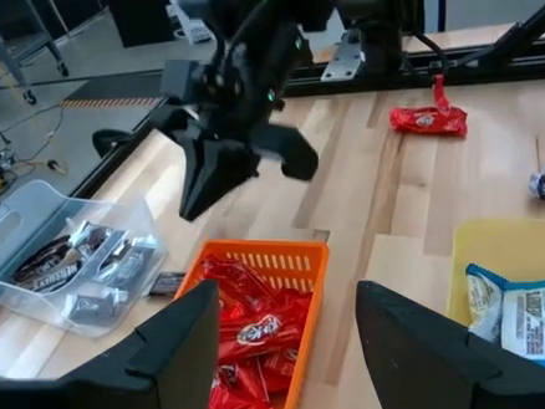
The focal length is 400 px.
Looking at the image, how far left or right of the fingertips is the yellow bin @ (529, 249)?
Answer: right 18.4 centimetres
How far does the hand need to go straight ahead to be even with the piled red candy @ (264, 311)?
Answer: 17.6 centimetres
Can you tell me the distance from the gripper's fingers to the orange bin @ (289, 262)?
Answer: 22.6 centimetres
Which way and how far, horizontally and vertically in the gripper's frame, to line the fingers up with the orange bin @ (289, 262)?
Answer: right 2.0 centimetres; down 8.6 centimetres
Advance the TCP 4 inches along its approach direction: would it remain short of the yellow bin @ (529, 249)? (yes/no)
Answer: yes
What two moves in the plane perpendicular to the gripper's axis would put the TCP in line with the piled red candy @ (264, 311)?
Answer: left 0.1 centimetres; down 11.3 centimetres
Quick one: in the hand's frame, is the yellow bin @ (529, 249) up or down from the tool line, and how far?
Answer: down 5.5 centimetres
